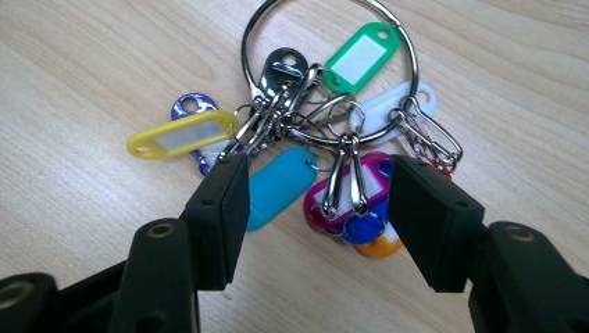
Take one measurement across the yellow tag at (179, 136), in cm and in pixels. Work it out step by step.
Physical size ≈ 4.7 cm
Endpoints: (129, 153), (236, 118)
Apparent size = √((236 - 129)² + (153 - 118)²) = 113 px
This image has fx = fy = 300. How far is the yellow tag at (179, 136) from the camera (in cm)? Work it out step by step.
Depth = focal length × physical size / apparent size = 300 × 4.7 / 113 = 12.5 cm
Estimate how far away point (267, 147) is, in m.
0.144
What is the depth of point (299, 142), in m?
0.138
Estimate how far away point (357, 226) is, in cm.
13.4
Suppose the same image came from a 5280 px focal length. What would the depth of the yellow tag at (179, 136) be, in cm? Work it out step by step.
Depth = focal length × physical size / apparent size = 5280 × 4.7 / 113 = 219.6 cm
